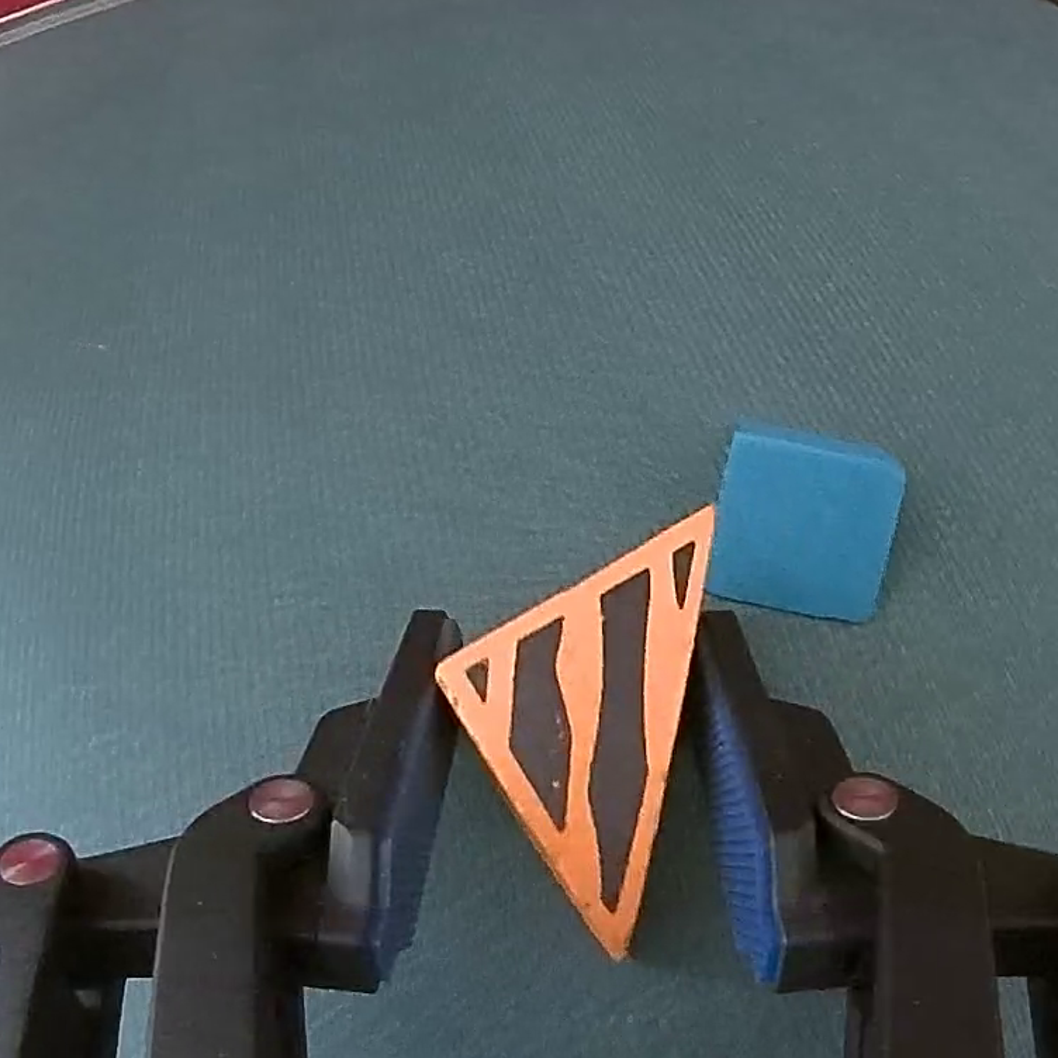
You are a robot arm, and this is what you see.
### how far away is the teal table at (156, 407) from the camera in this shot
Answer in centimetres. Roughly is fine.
17 cm.

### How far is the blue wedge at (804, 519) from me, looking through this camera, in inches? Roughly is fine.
5 in.

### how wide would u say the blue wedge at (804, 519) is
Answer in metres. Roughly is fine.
0.03 m.

